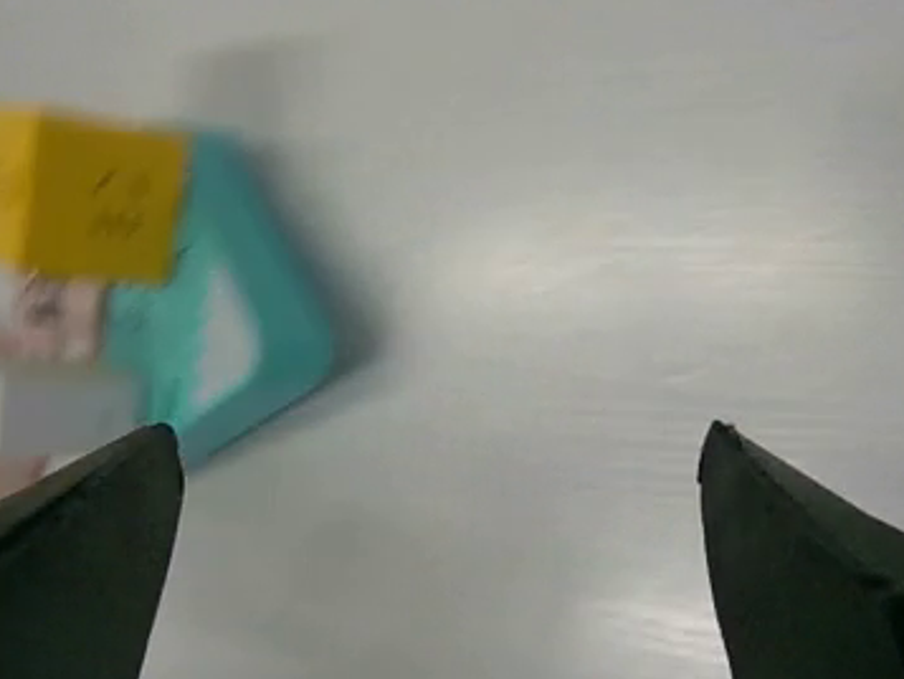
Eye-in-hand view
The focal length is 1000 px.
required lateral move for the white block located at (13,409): left
